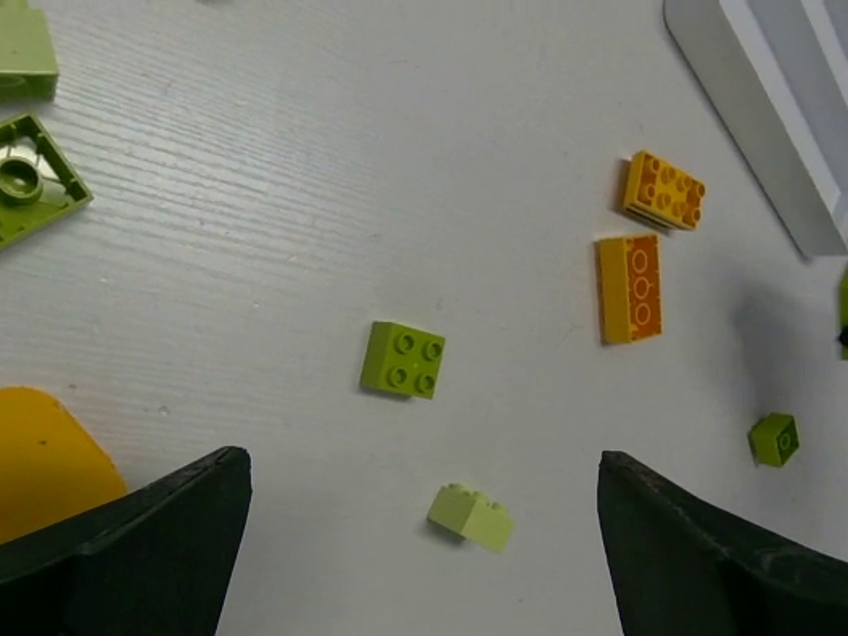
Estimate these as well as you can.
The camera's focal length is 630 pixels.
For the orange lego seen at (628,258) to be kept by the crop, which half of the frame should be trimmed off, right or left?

left

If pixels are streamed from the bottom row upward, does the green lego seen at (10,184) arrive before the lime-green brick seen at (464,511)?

no

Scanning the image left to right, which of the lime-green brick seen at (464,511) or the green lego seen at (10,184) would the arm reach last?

the lime-green brick

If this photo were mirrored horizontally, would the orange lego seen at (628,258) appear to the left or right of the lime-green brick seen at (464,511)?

left

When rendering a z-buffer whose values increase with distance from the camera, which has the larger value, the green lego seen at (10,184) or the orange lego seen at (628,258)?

the orange lego

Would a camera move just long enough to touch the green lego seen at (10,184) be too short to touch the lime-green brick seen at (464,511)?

yes

